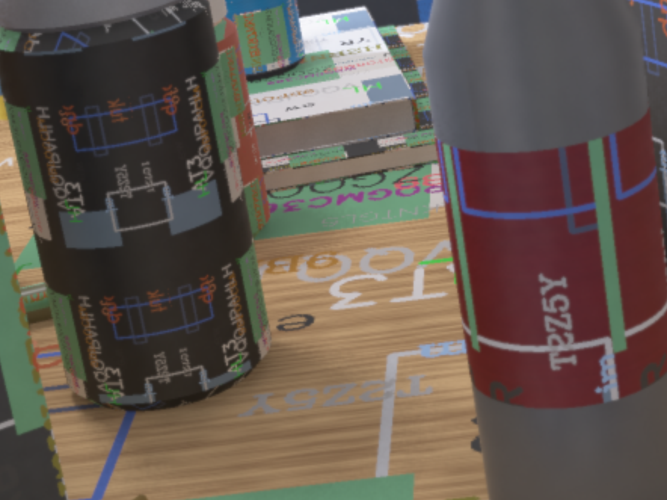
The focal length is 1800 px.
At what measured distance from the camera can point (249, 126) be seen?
0.772 meters

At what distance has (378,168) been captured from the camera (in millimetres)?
847

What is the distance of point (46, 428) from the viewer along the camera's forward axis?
54.6 cm

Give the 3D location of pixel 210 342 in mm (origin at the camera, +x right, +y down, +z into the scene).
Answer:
(-43, 32, 627)

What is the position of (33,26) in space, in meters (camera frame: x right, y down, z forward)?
(-0.098, -0.073, 0.590)

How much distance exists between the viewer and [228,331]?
63.1 cm

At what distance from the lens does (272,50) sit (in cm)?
92.5

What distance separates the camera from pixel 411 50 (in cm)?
105.3

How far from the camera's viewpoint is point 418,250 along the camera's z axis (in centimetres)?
74.2

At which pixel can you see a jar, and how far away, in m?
(130, 174), 0.600 m

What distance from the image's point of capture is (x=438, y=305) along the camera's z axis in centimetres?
68.3

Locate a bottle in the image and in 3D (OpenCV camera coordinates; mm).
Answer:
[547, 162], at (56, -23, 470)
